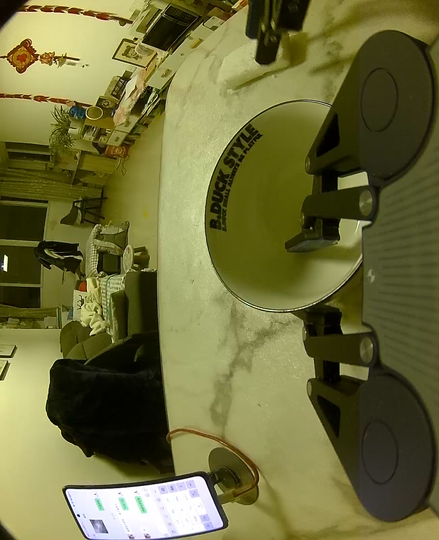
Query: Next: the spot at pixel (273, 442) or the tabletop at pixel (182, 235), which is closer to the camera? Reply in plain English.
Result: The spot at pixel (273, 442) is closest.
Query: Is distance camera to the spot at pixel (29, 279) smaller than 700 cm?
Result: Yes
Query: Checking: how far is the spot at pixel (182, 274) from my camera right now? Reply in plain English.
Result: It's 31.8 cm away.
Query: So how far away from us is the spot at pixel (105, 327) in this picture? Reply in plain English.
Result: It's 192.3 cm away.
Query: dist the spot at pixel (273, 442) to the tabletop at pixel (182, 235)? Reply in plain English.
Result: I'd say 26.5 cm.
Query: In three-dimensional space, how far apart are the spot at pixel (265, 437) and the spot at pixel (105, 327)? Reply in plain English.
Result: My estimate is 207.4 cm.
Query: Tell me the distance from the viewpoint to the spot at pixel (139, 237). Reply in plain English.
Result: Estimated at 245.8 cm.
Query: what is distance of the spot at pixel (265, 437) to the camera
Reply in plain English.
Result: Its depth is about 20.5 cm.
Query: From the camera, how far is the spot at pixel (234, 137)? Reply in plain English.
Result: 14.6 cm, roughly.
